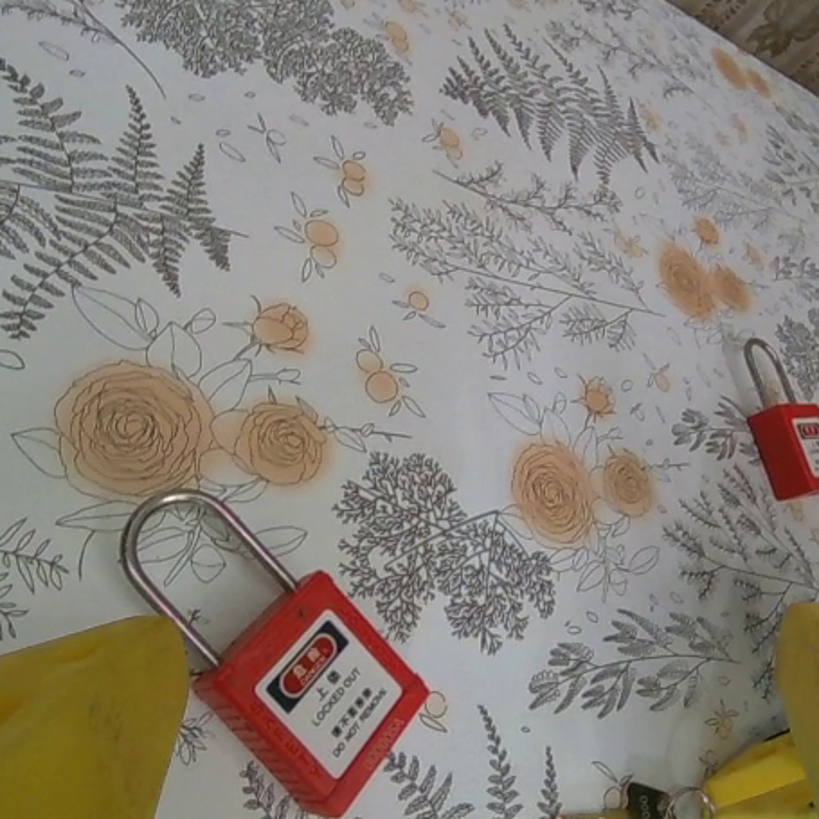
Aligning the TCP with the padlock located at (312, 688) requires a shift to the left.
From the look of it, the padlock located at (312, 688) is 170 millimeters from the camera.
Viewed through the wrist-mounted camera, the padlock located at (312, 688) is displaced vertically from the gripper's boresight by 68 millimeters down.
